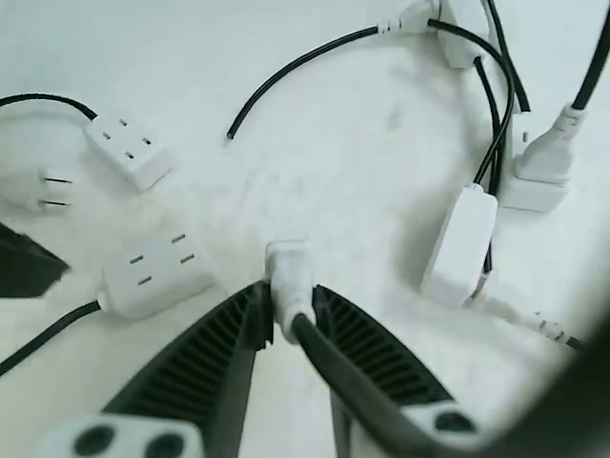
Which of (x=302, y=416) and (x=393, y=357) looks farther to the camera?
(x=302, y=416)

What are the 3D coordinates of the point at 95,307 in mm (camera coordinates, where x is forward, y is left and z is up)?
(223, 105, -43)

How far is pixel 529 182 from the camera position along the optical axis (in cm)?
20.8

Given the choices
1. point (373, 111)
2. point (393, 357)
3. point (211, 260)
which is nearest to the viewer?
point (393, 357)

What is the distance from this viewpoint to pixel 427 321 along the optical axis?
20.6cm

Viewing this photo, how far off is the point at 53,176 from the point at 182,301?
0.126 meters

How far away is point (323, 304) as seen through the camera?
0.401 feet

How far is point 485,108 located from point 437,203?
6.9 cm

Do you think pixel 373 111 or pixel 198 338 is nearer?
pixel 198 338

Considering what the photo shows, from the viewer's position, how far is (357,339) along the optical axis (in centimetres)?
10.6

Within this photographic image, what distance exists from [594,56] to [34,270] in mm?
230

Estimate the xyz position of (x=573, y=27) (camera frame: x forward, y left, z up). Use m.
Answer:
(0.269, -0.170, 0.122)

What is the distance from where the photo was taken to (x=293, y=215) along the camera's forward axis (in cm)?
23.9

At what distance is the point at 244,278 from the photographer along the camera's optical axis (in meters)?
0.227

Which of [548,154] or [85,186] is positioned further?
[85,186]

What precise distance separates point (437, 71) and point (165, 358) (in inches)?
9.50

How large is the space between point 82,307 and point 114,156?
8.1 cm

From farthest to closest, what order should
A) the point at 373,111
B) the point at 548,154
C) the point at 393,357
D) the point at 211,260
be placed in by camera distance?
1. the point at 373,111
2. the point at 211,260
3. the point at 548,154
4. the point at 393,357

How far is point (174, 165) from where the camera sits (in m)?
0.258

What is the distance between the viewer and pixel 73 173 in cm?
27.6

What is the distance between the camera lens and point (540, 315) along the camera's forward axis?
0.199m

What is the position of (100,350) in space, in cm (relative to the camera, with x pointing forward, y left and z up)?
(22.5, 10.3, -6.6)

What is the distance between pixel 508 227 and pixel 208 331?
0.174 meters
